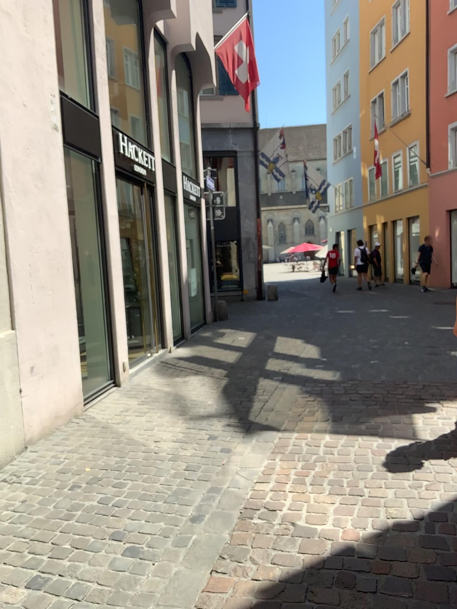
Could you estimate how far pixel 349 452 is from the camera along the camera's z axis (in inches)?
132

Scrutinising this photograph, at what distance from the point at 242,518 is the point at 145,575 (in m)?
0.61

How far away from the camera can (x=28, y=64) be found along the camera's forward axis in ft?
12.4

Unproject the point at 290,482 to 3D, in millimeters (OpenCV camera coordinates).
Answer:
(355, 1050, 2986)

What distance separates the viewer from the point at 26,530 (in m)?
2.58

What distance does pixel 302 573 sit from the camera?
214 cm

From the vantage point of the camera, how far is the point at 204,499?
288 cm

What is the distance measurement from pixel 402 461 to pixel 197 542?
54.8 inches

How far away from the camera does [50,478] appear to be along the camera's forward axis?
3.19m

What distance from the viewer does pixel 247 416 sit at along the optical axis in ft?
13.9

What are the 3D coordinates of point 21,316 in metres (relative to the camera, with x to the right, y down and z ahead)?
(-1.47, 0.10, 3.63)

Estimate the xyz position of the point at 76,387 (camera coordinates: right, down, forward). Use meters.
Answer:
(-1.34, 0.74, 4.48)

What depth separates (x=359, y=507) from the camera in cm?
265

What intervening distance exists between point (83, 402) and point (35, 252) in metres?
1.63

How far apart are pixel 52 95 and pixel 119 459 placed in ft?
9.64

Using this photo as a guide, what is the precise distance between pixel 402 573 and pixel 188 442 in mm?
1942

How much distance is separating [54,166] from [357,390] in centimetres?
325

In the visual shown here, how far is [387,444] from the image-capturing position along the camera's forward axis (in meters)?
3.43
